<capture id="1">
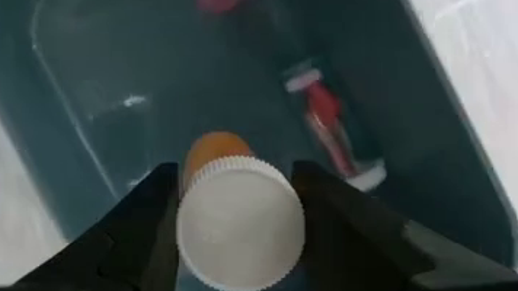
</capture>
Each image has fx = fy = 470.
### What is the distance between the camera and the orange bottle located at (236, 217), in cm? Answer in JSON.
{"answer_cm": 9}

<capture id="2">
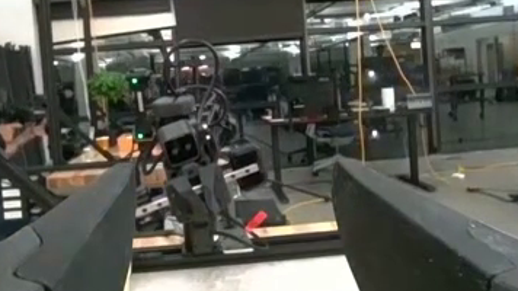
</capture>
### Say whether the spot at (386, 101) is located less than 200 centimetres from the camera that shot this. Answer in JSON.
{"answer": false}

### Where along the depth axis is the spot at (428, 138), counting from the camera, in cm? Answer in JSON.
{"answer_cm": 505}

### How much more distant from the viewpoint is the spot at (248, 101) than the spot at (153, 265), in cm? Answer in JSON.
{"answer_cm": 378}

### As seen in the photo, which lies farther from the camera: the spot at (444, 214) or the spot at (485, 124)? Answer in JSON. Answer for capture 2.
{"answer": "spot at (485, 124)"}

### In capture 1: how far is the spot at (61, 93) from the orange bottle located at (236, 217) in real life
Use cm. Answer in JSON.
{"answer_cm": 15}

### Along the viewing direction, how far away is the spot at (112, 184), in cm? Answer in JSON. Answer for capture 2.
{"answer_cm": 9}

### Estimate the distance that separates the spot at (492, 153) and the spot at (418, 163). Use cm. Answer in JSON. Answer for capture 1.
{"answer_cm": 7}

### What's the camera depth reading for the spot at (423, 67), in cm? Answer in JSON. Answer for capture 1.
{"answer_cm": 16}

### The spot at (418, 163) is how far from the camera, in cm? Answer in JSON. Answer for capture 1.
{"answer_cm": 20}

